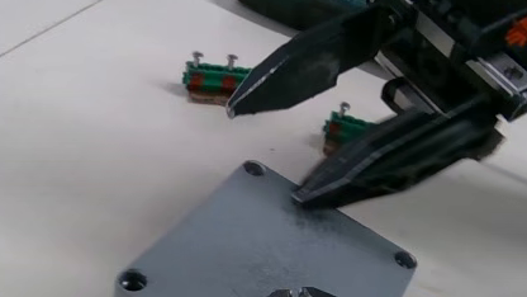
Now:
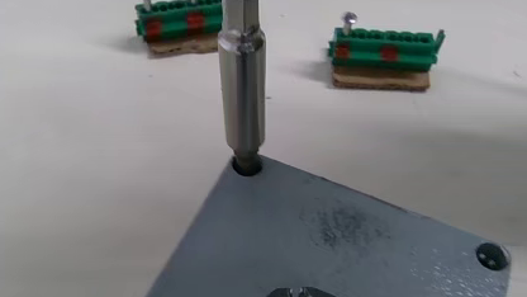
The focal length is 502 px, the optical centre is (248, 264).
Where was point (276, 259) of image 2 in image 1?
[253, 223]
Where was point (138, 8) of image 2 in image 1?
[188, 63]
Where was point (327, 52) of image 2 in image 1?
[323, 128]
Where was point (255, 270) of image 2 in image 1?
[237, 226]
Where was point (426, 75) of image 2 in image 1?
hidden
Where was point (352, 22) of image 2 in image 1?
[346, 109]
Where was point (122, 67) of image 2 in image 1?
[165, 103]
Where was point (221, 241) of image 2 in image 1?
[218, 205]
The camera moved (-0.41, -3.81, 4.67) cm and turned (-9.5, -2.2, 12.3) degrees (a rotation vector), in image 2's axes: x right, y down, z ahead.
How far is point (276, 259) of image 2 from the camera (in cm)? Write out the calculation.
In image 1: (253, 223)
Lens distortion: small
Corrected for the turn = (253, 223) rotated by (9.5, 2.2, -12.3) degrees = (254, 136)
Shift in y = 136 - 259 = -123 px
Pixels from centre = 136 - 264 = -128 px
Depth = (focal length * move down - pixels from centre * move ahead) / shift = (502 * (-3.81) - (-128) * 4.67) / (-123) = (-1912.62 - (-597.76)) / (-123) = -1314.86 / (-123) = 10.7 cm
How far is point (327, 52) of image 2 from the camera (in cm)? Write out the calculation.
In image 1: (323, 128)
Lens distortion: small
Corrected for the turn = (323, 128) rotated by (9.5, 2.2, -12.3) degrees = (306, 17)
Shift in y = 17 - 52 = -35 px
Pixels from centre = 17 - 264 = -247 px
Depth = (focal length * move down - pixels from centre * move ahead) / shift = (502 * (-3.81) - (-247) * 4.67) / (-35) = (-1912.62 - (-1153.49)) / (-35) = -759.13 / (-35) = 21.7 cm
